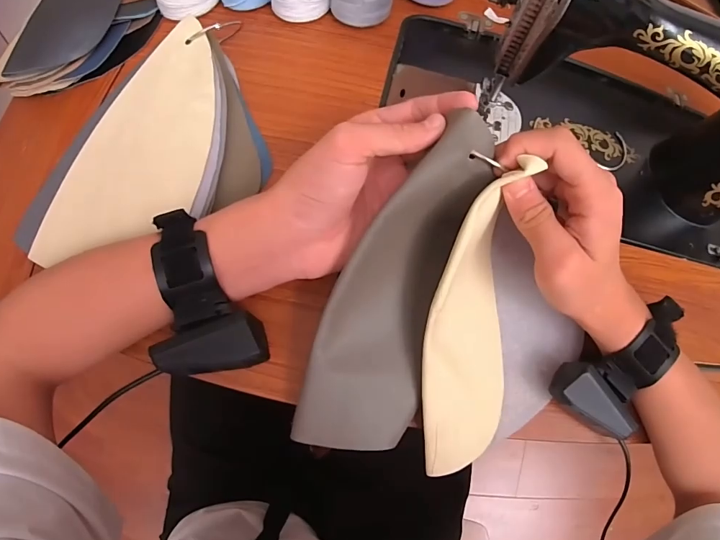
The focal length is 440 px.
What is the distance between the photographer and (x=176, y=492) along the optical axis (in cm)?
49.9

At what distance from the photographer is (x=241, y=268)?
0.799 feet

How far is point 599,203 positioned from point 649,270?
0.17 meters

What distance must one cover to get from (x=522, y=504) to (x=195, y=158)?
1108 mm

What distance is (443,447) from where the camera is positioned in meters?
0.26

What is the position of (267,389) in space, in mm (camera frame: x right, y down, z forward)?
(-61, 77, 276)

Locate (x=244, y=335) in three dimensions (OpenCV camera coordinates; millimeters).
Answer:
(-65, 37, 240)

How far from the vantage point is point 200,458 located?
1.589 ft

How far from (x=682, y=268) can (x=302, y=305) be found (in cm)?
32.7

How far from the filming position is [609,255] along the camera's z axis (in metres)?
0.21

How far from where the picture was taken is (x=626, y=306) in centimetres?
23.6

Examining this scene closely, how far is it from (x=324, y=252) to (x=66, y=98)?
1.033 ft

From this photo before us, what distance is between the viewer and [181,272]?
228mm

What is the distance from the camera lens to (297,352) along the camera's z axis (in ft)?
0.92

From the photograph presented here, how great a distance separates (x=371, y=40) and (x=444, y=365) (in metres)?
0.28

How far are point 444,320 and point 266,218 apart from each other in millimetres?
115

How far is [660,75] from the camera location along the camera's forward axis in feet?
1.20

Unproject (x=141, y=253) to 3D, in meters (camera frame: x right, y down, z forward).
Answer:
(-0.125, -0.007, 0.230)
